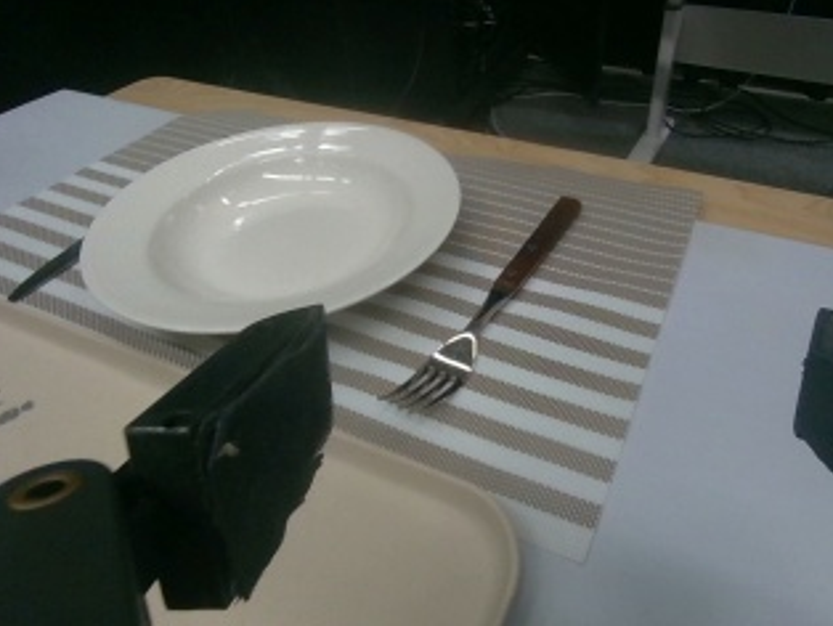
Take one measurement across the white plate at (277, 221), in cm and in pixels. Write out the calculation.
Real size ≈ 20.7 cm
Edge pixels: (80, 262), (457, 189)
Size in the image = √((457 - 80)² + (262 - 189)²) = 384 px
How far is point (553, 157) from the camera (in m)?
0.487
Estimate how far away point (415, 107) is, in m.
1.597
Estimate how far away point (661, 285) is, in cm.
33.2
